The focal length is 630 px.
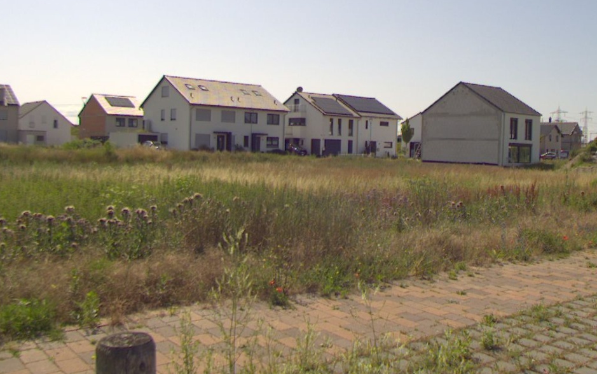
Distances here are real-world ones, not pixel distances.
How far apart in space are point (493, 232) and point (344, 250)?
3.52 meters

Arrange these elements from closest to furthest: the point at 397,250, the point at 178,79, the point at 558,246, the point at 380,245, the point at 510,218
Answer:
1. the point at 380,245
2. the point at 397,250
3. the point at 558,246
4. the point at 510,218
5. the point at 178,79

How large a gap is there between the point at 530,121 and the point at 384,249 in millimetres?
72342

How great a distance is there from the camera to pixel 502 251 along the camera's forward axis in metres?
8.39

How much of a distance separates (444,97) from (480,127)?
653 cm

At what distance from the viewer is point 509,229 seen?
9812mm

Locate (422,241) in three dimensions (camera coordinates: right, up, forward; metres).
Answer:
(1.52, -0.64, 7.72)

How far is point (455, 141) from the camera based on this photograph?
75.4m

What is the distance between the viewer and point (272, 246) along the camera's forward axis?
713cm

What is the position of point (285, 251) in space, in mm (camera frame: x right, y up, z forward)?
(-147, -679, 7060)

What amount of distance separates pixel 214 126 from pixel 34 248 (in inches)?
2721

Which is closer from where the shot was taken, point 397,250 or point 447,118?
point 397,250

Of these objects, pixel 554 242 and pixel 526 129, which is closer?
pixel 554 242

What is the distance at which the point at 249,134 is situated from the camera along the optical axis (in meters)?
78.9

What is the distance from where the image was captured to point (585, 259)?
8115 mm

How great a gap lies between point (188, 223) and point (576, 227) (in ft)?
20.7

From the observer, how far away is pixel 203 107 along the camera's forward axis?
7479cm

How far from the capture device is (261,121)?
262ft

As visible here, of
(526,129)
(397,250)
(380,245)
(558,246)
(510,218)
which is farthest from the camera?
(526,129)

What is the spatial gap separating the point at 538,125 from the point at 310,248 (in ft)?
241

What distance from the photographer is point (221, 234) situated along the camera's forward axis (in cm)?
762

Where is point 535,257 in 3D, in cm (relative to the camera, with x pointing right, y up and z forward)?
(304, -87, 805)
